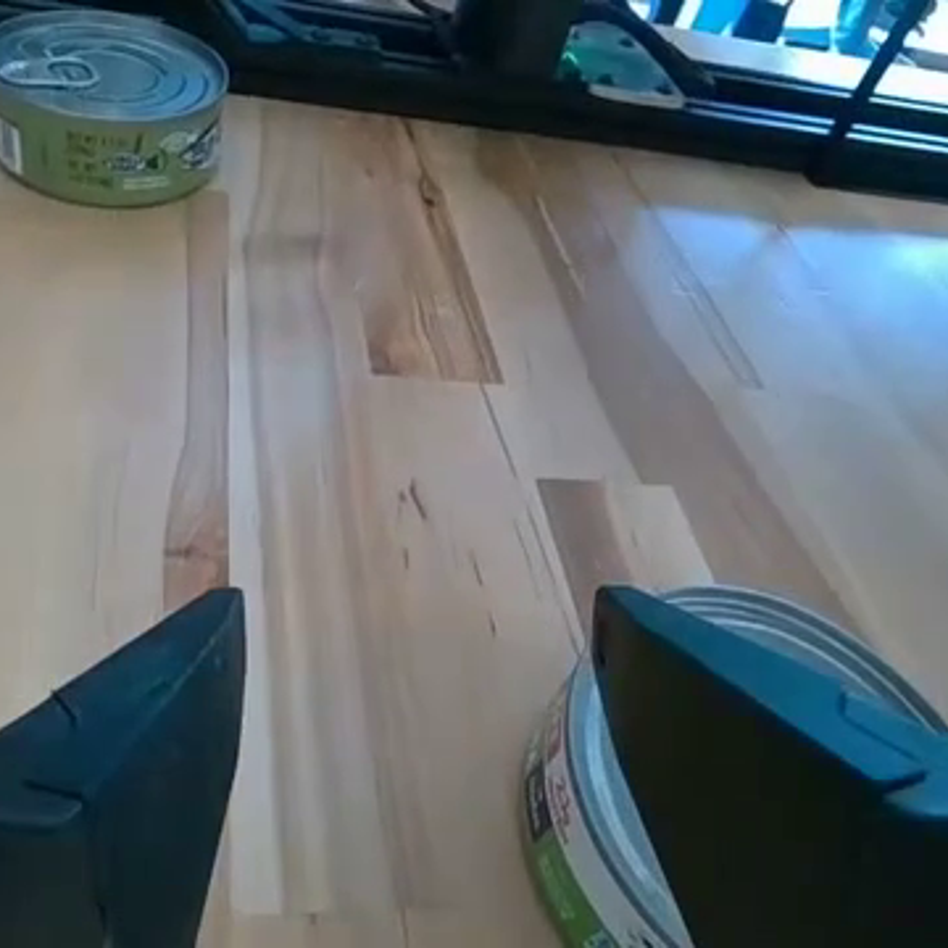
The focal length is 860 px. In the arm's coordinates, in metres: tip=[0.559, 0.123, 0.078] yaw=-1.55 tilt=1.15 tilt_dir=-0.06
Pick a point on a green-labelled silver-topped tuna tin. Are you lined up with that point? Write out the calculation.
Green-labelled silver-topped tuna tin: pixel (104, 80)
Spot straight below the gripper: (338, 859)
Offset right in the image: about -0.094 m
Offset up in the image: about 0.251 m
Image right, in the arm's axes = (cos(yaw), sin(yaw)) = (cos(-1.55), sin(-1.55)) = (0.021, -1.000)
Image up, in the arm's axes = (-sin(yaw), cos(yaw)) = (1.000, 0.021)
Move = offset right * image right + offset up * image up = -0.094 * (0.021, -1.000) + 0.251 * (1.000, 0.021) = (0.249, 0.099) m
New position = tip + move = (0.559, 0.123) + (0.249, 0.099) = (0.808, 0.222) m
Distance to move = sqrt(0.249^2 + 0.099^2) = 0.268 m
Lined up (within 0.02 m)? 0.268 >= 0.02, so no
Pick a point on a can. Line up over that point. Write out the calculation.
Can: pixel (601, 883)
Spot straight below the gripper: (338, 859)
Offset right in the image: about 0.043 m
Offset up in the image: about -0.011 m
Image right, in the arm's axes = (cos(yaw), sin(yaw)) = (cos(-1.55), sin(-1.55)) = (0.021, -1.000)
Image up, in the arm's axes = (-sin(yaw), cos(yaw)) = (1.000, 0.021)
Move = offset right * image right + offset up * image up = 0.043 * (0.021, -1.000) + (-0.011) * (1.000, 0.021) = (-0.010, -0.043) m
New position = tip + move = (0.559, 0.123) + (-0.010, -0.043) = (0.549, 0.080) m
Distance to move = sqrt((-0.010)^2 + (-0.043)^2) = 0.044 m
Lined up to begin with (within 0.02 m)? 0.044 >= 0.02, so no
